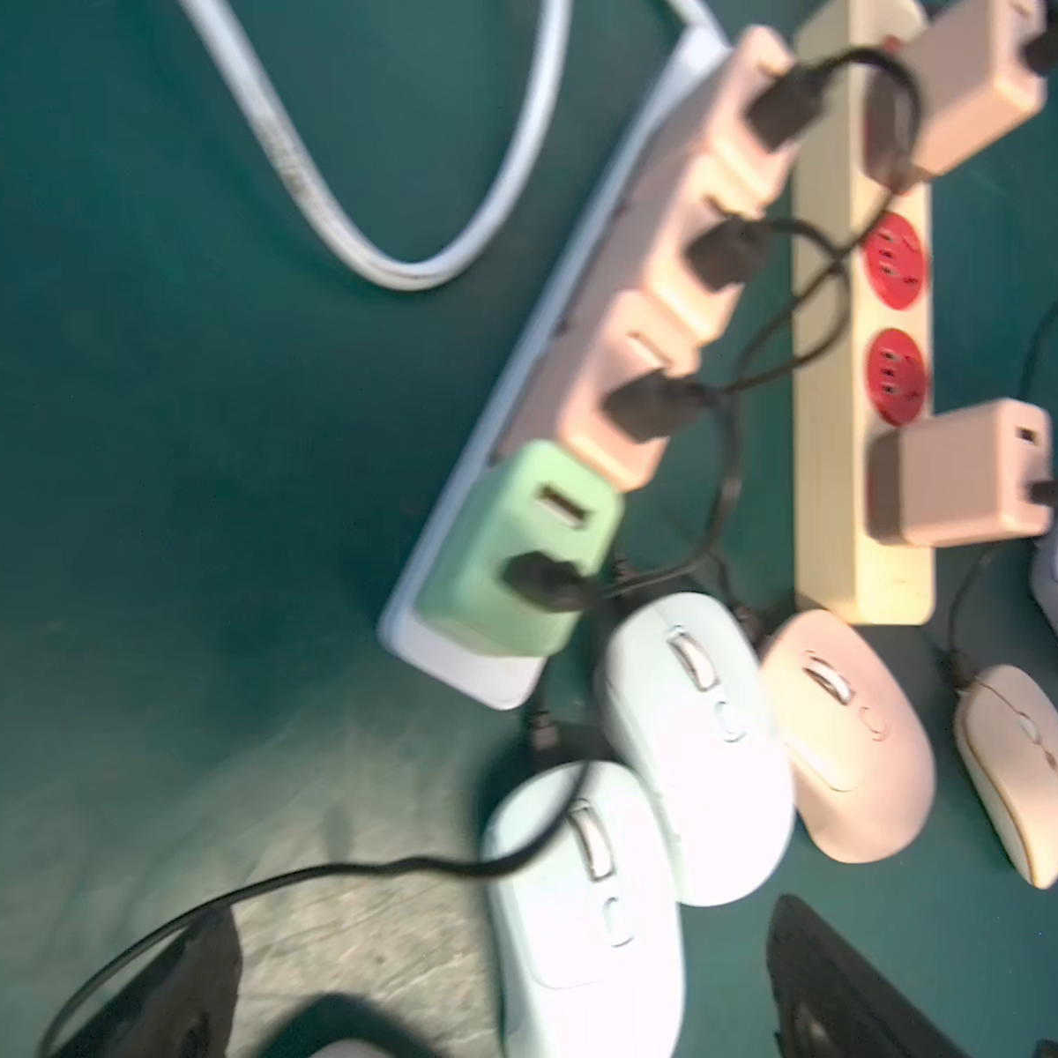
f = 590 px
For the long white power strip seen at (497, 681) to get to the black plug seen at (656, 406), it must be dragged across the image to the right.
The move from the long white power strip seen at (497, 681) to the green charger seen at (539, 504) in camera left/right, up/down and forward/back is 1 cm right, 4 cm up and 4 cm back.
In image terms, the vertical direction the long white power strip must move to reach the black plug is up.
